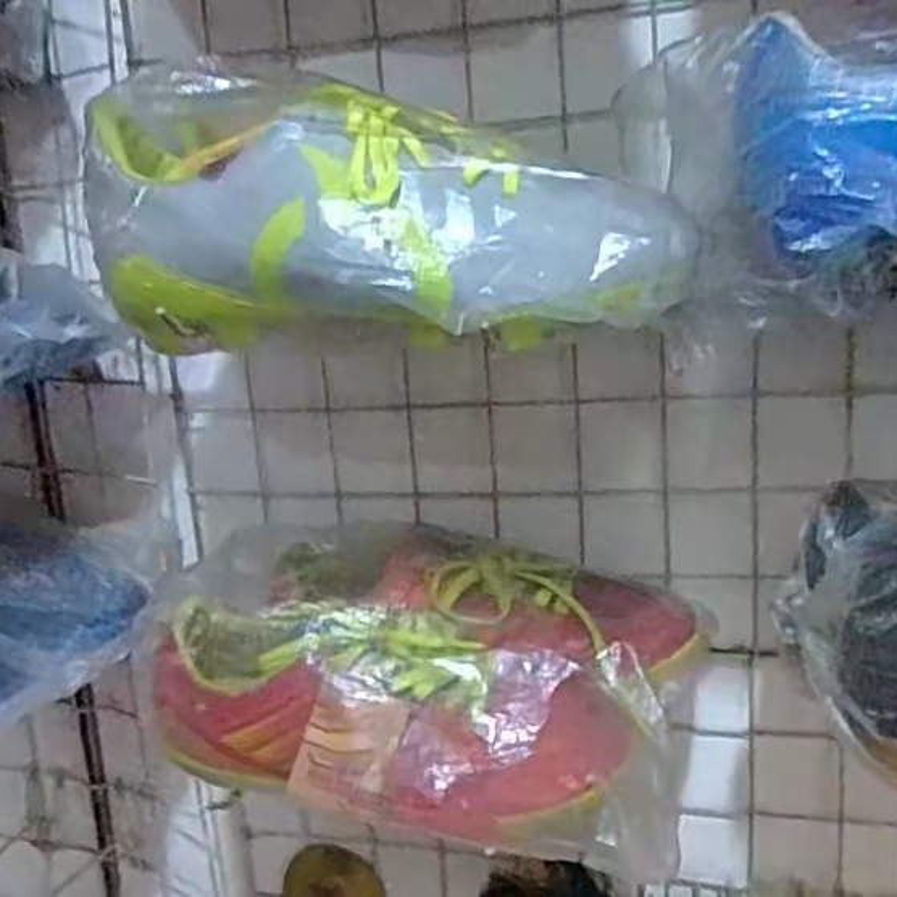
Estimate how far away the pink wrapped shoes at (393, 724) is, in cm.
44.4
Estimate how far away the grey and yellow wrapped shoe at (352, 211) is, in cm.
35.6
